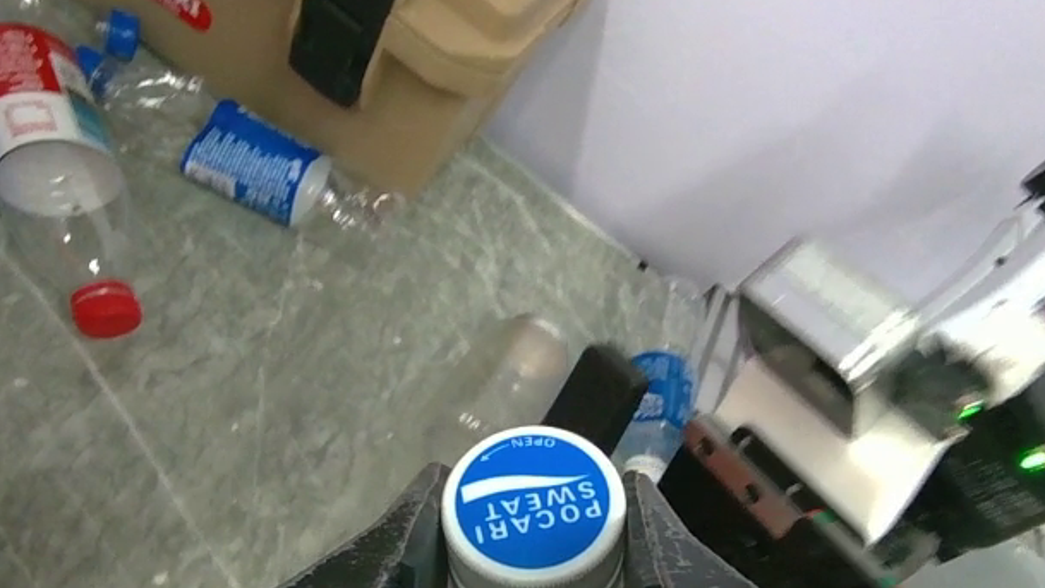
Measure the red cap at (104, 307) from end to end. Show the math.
Actual size ≈ 3.1 cm
Opposite edges: (96, 282), (115, 337)
Apparent size = sqrt((115 - 96)^2 + (337 - 282)^2) = 58 px
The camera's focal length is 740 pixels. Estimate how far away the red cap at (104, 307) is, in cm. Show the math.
Distance = focal length * actual size / apparent size = 740 * 3.1 / 58 = 39.6 cm
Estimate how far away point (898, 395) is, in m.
0.20
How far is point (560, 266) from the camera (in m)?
0.68
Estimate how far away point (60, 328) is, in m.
0.42
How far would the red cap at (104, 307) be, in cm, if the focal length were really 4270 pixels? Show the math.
Distance = focal length * actual size / apparent size = 4270 * 3.1 / 58 = 228.2 cm
